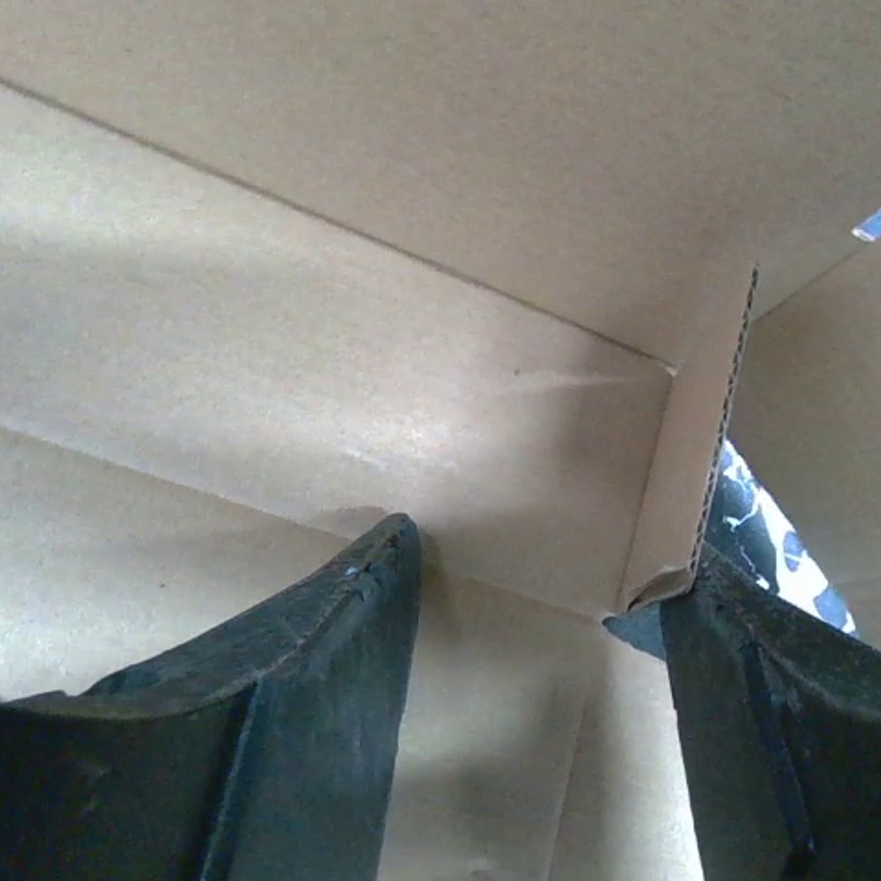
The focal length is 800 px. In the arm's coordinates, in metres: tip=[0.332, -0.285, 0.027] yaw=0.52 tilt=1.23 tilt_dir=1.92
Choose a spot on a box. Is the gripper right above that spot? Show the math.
Box: at (267, 270)
Where the gripper would land: (524, 546)
Offset right in the image ≈ -0.052 m
Offset up in the image ≈ 0.047 m
Image right, in the arm's axes = (cos(yaw), sin(yaw)) = (cos(0.52), sin(0.52)) = (0.868, 0.497)
Image up, in the arm's axes = (-sin(yaw), cos(yaw)) = (-0.497, 0.868)
Move = offset right · image right + offset up · image up = -0.052 · (0.868, 0.497) + 0.047 · (-0.497, 0.868) = (-0.068, 0.015) m
New position = tip + move = (0.332, -0.285) + (-0.068, 0.015) = (0.264, -0.270) m
Distance to move = √((-0.068)² + 0.015²) = 0.070 m
Lined up (within 0.02 m)? 0.070 ≥ 0.02, so no
